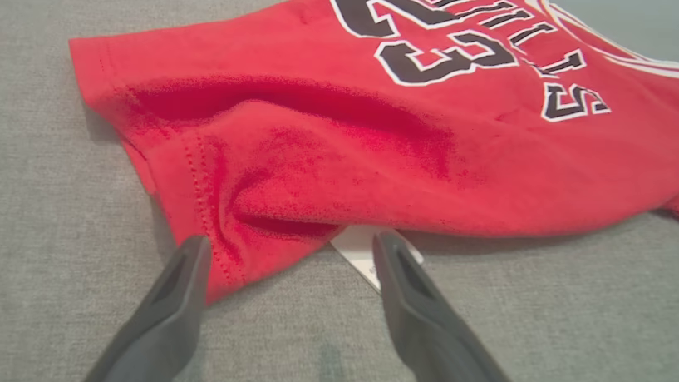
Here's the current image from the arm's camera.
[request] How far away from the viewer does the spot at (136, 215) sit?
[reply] 15.4 cm
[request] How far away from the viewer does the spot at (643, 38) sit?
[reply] 41.1 cm
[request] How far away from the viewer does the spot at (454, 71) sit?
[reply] 21.6 cm
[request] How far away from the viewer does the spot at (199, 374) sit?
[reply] 12.7 cm
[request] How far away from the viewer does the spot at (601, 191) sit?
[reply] 19.9 cm
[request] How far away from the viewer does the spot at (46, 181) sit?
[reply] 15.3 cm
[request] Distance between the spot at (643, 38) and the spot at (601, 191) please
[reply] 30.7 cm
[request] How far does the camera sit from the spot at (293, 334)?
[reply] 14.3 cm
